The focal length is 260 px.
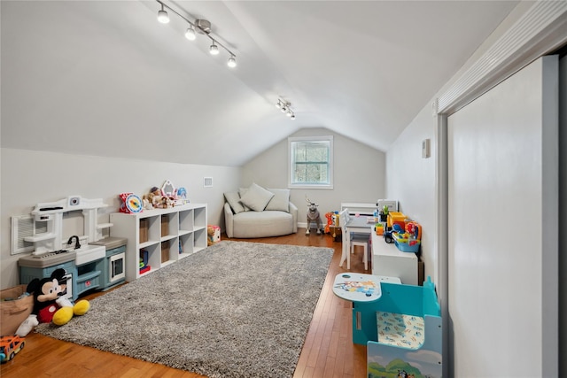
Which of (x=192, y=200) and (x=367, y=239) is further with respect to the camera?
(x=192, y=200)

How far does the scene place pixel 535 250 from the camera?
2.40 feet

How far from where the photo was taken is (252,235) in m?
4.90

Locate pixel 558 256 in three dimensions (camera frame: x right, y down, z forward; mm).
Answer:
(743, 182, 694)

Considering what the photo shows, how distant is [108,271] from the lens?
8.78 ft

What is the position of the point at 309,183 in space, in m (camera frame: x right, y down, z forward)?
(0.61, -0.12, 5.97)

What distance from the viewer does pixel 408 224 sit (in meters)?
2.24

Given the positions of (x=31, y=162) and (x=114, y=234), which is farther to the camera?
(x=114, y=234)

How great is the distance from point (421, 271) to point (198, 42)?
8.32 feet

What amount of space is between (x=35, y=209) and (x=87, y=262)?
0.64 meters

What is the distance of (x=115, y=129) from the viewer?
264cm

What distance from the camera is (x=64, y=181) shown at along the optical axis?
8.40 feet

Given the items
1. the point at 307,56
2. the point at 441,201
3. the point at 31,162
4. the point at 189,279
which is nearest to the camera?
the point at 441,201

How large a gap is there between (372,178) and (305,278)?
331cm

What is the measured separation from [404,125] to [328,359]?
2203mm

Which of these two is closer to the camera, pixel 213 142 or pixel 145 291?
pixel 145 291

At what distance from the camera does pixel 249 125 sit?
4.26 m

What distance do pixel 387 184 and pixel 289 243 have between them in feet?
6.85

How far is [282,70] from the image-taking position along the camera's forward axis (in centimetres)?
245

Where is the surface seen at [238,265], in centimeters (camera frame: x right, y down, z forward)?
(-59, 100, 338)

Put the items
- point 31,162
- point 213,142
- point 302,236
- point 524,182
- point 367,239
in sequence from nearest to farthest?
point 524,182 → point 31,162 → point 367,239 → point 213,142 → point 302,236

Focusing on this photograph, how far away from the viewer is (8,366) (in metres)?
1.57

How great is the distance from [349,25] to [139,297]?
276cm
